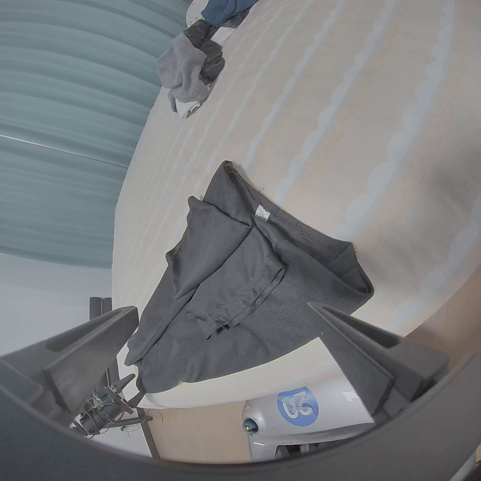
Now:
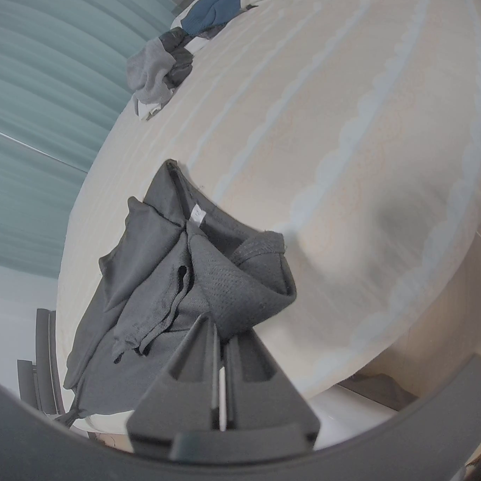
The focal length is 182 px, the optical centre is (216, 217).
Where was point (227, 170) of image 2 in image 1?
[287, 175]
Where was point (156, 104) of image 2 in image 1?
[195, 101]
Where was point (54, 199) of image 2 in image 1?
[98, 196]
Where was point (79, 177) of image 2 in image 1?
[115, 172]
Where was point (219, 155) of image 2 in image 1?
[277, 159]
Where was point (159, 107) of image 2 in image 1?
[198, 104]
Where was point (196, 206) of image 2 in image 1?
[260, 206]
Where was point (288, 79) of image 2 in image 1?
[334, 82]
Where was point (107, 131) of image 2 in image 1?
[139, 127]
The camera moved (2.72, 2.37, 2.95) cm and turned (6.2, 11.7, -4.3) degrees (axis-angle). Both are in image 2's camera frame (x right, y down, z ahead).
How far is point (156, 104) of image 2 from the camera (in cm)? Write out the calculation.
Match in image 1: (195, 101)
Lens distortion: too large to triangulate
Depth ≈ 36.3 cm
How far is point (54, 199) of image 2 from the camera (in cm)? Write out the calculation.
Match in image 1: (98, 196)
Lens distortion: too large to triangulate
Depth ≈ 142.8 cm
